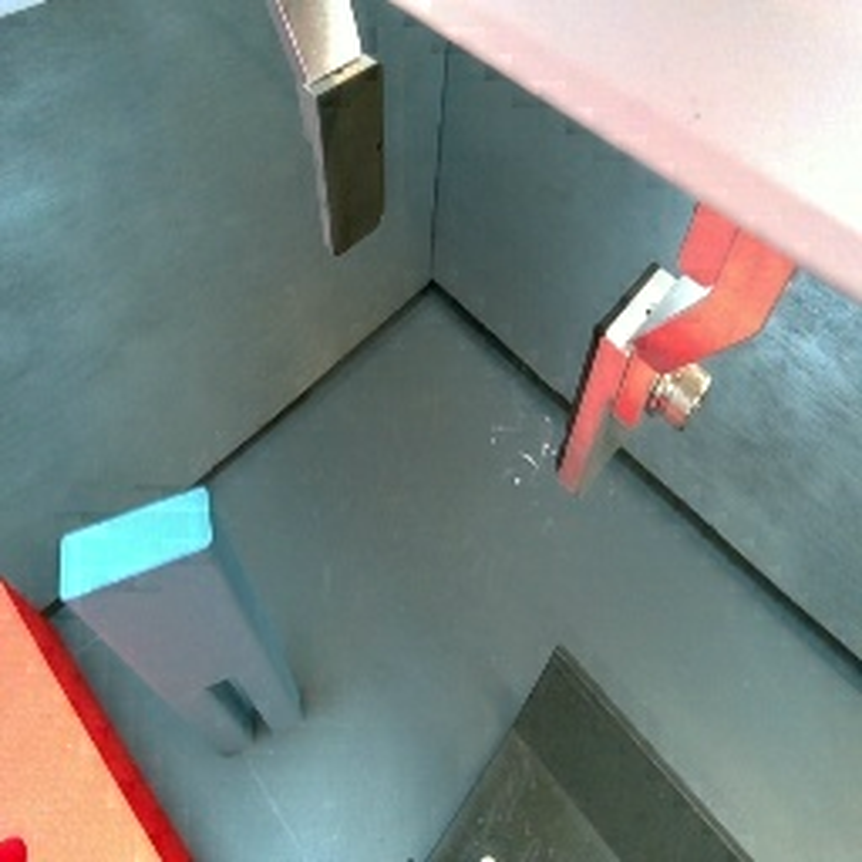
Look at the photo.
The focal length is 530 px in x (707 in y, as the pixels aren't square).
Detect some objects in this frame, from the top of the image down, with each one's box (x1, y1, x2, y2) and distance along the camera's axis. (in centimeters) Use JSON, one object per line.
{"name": "blue block", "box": [61, 488, 300, 754], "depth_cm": 14.8}
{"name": "red block", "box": [0, 583, 192, 862], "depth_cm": 20.8}

